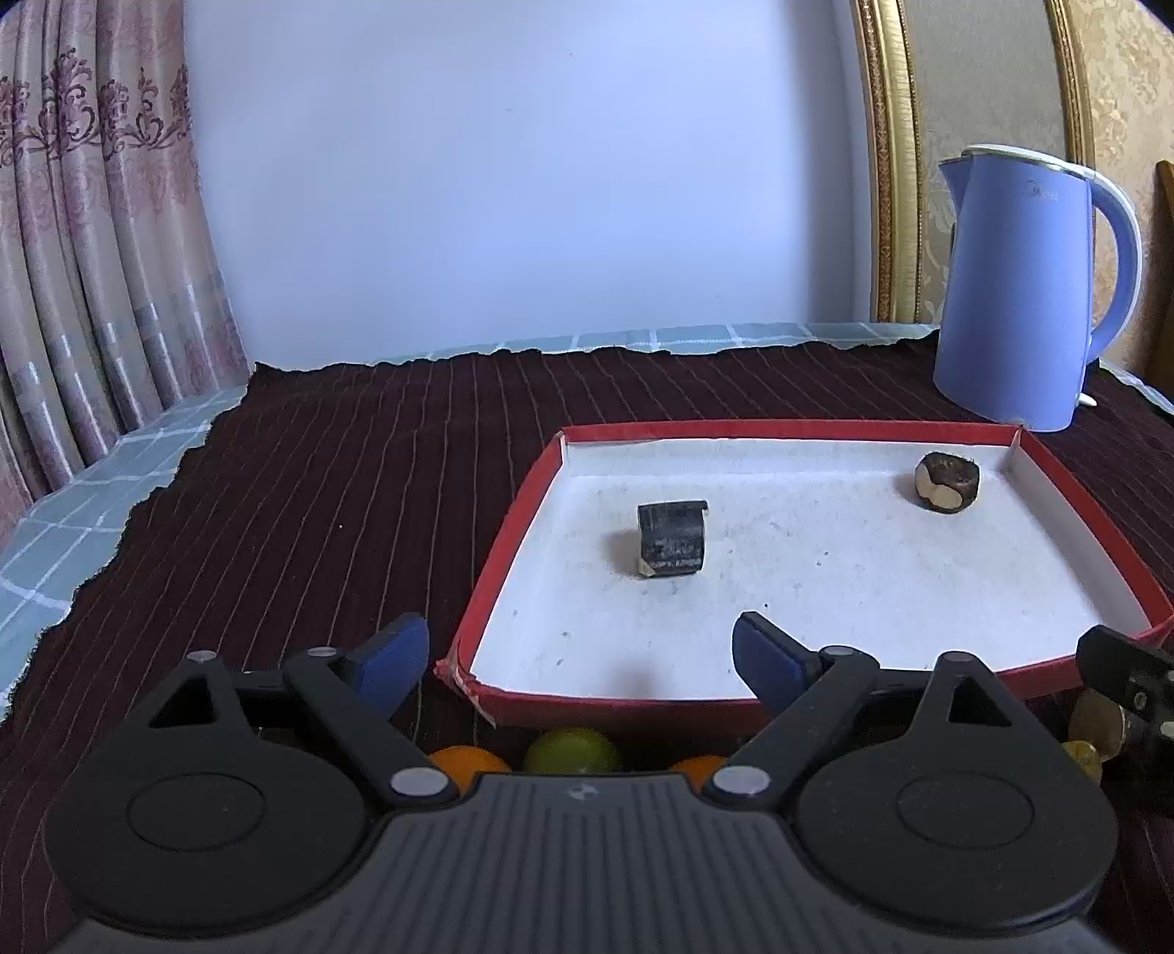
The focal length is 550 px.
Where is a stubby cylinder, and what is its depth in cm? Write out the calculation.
Pixel: (672, 540)
Opposite edges: (672, 502), (674, 576)
Size in pixels = √((674 - 672)² + (576 - 502)²) = 74 px
Actual size ≈ 3.5 cm
Depth = focal length × actual size / size in pixels = 550 × 3.5 / 74 = 26.0 cm
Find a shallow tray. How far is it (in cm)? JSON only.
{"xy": [507, 566], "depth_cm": 24.6}
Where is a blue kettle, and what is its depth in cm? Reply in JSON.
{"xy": [1028, 294], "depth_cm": 30.6}
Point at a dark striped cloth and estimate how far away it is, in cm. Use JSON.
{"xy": [309, 485], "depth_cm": 38.5}
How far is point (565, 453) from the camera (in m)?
0.328
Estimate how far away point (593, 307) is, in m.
0.868
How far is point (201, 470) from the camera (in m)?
0.437
